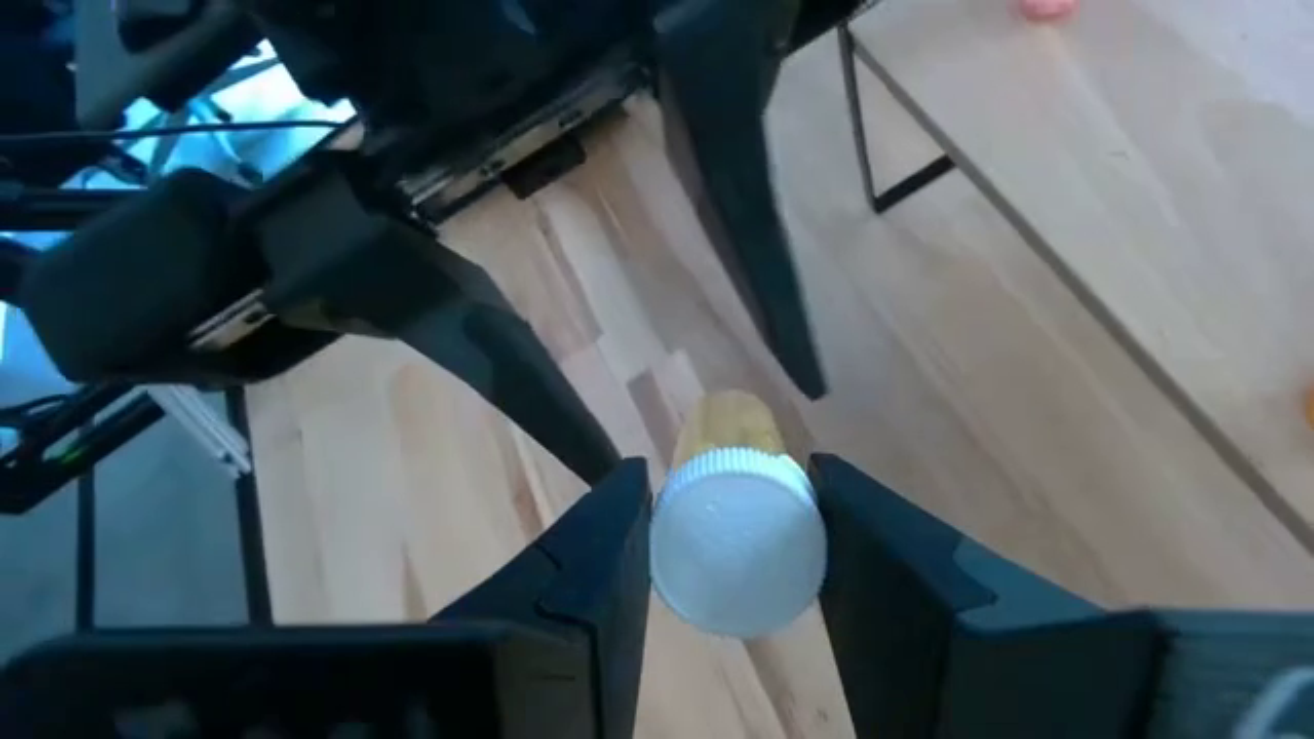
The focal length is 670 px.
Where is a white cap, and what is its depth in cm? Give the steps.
Pixel: (736, 542)
Edges: (738, 448), (738, 637)
Apparent span = 637 − 448 = 189 px
Actual span ≈ 2.6 cm
Distance = focal length × actual span ÷ apparent span = 670 × 2.6 ÷ 189 = 9.2 cm
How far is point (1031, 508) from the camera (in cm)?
33.1
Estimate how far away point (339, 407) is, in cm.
52.4
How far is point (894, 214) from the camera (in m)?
0.409
